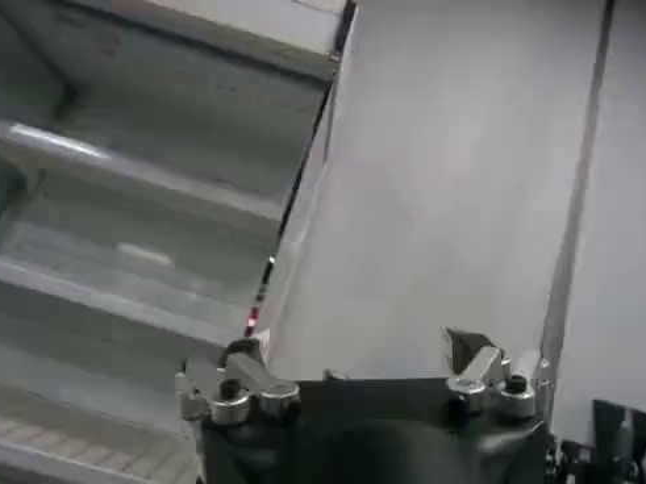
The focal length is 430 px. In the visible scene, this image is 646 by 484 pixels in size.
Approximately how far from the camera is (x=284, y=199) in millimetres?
1469

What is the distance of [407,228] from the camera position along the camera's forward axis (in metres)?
1.685

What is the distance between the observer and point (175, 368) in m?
1.352

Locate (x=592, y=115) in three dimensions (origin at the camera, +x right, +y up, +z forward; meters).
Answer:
(1.220, 0.574, 1.869)

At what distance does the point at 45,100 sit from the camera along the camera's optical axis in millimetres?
1400

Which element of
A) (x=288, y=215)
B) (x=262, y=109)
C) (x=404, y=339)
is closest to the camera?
(x=288, y=215)

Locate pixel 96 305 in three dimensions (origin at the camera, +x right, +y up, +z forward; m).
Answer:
(-0.542, -0.153, 1.056)

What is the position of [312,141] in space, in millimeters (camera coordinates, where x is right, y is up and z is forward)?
(-23, 234, 1008)

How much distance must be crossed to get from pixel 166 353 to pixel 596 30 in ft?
7.609

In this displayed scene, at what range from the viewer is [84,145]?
46.35 inches

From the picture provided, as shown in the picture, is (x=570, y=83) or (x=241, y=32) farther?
(x=570, y=83)

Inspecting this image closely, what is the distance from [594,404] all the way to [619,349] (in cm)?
25.0

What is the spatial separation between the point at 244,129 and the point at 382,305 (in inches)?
31.51

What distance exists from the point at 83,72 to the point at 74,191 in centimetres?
37.9

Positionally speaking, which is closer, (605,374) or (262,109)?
(262,109)

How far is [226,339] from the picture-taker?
3.480ft

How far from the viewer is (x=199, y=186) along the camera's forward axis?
119.3 cm

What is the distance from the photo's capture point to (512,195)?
1764mm

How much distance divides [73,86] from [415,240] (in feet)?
4.339

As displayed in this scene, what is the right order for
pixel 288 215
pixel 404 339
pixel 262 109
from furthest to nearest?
pixel 404 339
pixel 262 109
pixel 288 215

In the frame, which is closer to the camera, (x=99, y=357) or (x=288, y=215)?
(x=288, y=215)

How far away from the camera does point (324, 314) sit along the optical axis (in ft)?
5.176

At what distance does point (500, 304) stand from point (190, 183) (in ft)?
4.072
